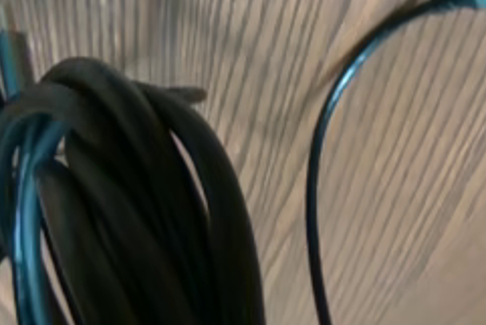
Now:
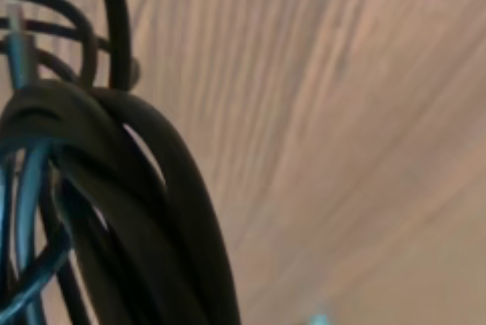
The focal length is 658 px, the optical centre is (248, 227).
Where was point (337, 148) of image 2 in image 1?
out of view
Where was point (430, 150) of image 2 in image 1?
out of view
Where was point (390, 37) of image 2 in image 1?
out of view
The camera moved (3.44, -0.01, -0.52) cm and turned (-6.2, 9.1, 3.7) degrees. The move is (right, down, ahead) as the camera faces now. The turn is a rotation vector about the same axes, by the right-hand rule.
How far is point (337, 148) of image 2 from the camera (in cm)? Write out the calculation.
In image 1: out of view, so can't triangulate
Depth: about 47.1 cm
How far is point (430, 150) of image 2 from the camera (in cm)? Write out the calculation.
In image 1: out of view, so can't triangulate
Depth: about 54.0 cm
